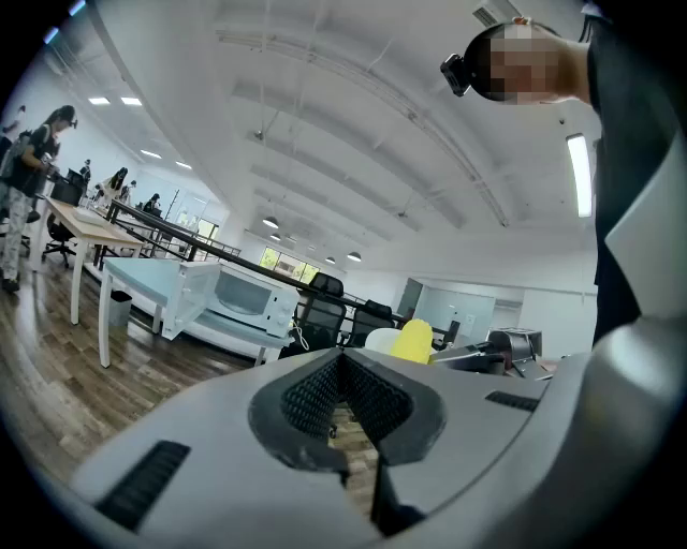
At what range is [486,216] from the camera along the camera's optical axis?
268.1 centimetres

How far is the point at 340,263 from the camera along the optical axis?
22.702 ft

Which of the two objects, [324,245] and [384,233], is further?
[324,245]

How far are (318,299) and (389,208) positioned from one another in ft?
12.37

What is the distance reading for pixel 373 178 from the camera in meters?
3.47

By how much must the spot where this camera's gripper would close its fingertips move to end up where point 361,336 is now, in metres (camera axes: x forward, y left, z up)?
(1.706, -0.234, -0.699)

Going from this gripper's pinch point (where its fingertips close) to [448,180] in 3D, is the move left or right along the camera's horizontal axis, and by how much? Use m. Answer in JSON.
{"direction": "right", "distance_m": 2.024}

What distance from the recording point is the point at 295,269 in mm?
6380

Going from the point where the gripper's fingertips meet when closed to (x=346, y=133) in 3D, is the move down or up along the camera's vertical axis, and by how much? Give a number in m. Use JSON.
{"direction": "up", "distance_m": 2.497}

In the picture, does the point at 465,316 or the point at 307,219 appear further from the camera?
the point at 307,219

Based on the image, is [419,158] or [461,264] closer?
[419,158]

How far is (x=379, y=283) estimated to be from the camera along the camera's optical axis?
546.8 centimetres

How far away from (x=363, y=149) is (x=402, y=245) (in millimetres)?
3520

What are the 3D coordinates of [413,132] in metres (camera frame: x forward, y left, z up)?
(1.903, -1.121, 2.144)

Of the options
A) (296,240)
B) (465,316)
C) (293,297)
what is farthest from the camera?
(296,240)

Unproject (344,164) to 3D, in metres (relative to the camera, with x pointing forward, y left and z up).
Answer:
(3.370, -0.082, 2.503)

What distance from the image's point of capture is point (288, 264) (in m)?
6.33

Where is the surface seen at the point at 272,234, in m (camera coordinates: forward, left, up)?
(6.179, 2.755, 1.527)

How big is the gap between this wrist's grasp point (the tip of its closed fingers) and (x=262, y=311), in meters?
0.84

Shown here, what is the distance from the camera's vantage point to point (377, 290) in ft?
17.82

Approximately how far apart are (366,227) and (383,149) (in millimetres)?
2990

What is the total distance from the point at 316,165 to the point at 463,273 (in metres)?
4.49

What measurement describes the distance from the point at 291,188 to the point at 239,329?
485.0 centimetres

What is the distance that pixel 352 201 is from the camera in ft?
14.84

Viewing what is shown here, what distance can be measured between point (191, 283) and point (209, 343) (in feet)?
4.89

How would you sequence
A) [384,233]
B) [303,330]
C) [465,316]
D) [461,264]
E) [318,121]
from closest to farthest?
[303,330]
[318,121]
[461,264]
[465,316]
[384,233]

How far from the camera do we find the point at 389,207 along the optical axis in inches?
167.63
